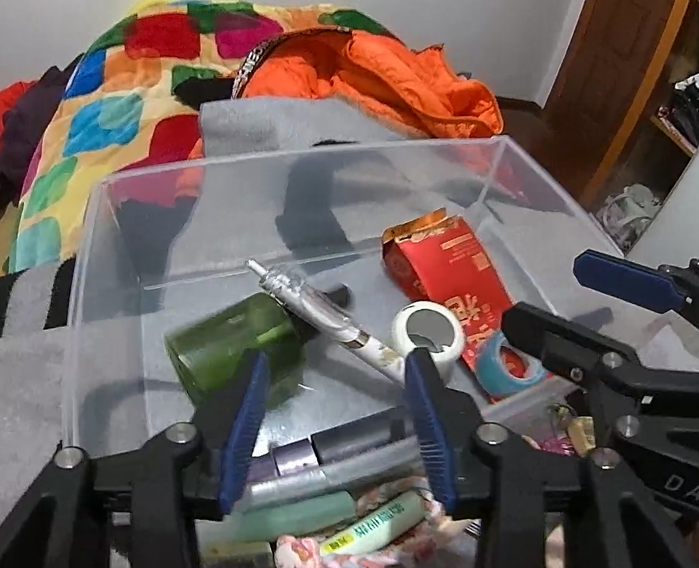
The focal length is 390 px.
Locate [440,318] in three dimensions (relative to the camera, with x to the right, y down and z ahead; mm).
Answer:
(46, 18, 195)

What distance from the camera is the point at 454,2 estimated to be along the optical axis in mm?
1483

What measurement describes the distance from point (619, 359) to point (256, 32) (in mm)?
789

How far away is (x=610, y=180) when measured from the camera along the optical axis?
121.6 centimetres

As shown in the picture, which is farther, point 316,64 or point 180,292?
point 316,64

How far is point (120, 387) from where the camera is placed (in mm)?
141

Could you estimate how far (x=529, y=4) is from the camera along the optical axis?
154.8 cm

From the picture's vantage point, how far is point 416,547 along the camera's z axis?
0.129 meters

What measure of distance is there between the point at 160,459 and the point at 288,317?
9.8 centimetres

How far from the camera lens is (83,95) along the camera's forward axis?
485 mm

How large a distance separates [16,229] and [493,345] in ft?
1.851

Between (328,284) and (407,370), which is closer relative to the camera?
(407,370)

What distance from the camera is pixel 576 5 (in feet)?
5.069

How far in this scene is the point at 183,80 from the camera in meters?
0.554

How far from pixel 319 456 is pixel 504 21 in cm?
223.7

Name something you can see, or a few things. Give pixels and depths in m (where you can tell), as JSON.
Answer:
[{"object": "blue tape roll", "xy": [507, 371], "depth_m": 0.180}, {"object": "white tape roll", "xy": [428, 336], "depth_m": 0.193}, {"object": "clear plastic box", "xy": [96, 244]}, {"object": "red packet", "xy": [453, 269], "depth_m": 0.223}, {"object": "clear-and-white pen-shaped bottle", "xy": [319, 314]}, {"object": "green bottle", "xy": [236, 346]}]

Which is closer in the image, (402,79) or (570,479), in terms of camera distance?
(570,479)

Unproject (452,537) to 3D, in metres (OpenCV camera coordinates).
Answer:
(0.043, 0.107, 0.135)
